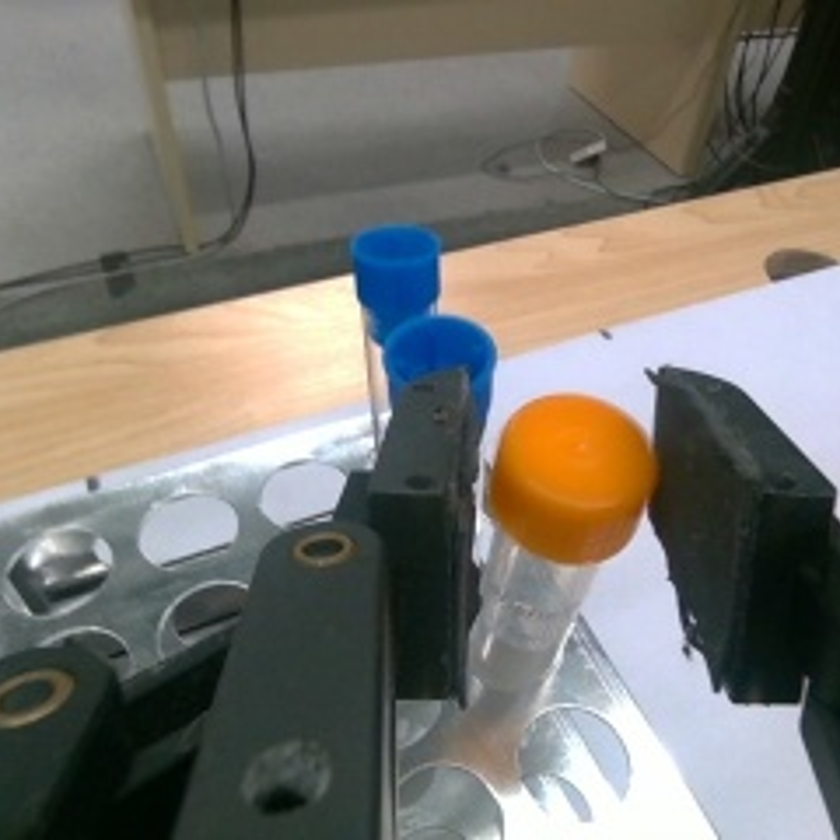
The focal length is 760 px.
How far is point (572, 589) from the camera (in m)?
0.092
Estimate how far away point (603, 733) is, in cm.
12.6
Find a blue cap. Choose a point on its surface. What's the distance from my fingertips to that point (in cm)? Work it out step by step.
Where the fingertips would meet: at (553, 433), depth ≈ 11.2 cm
Blue cap: at (397, 250), depth ≈ 14.0 cm
Forward = object depth − fingertip depth = 14.0 − 11.2 = 2.8 cm
Right of the fingertips ≈ -2.6 cm
Down from the fingertips ≈ -3.3 cm
Straight-line distance = √(forward² + right² + down²) = √(2.8² + (-2.6)² + (-3.3)²) = 5.0 cm
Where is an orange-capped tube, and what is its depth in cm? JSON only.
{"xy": [572, 484], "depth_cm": 9.3}
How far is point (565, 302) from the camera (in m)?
0.365
